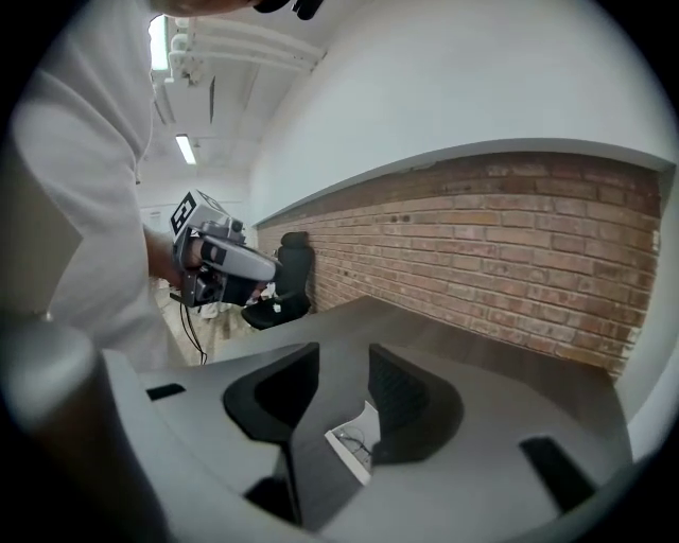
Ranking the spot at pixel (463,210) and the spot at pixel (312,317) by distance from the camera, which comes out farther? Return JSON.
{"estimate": "spot at pixel (312,317)"}
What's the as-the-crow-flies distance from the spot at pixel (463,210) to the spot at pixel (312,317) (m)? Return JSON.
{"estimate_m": 0.77}
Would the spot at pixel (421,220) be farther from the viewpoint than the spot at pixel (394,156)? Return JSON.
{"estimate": true}
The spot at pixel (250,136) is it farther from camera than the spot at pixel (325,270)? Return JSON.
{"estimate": true}
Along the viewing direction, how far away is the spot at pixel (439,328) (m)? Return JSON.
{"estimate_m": 0.56}
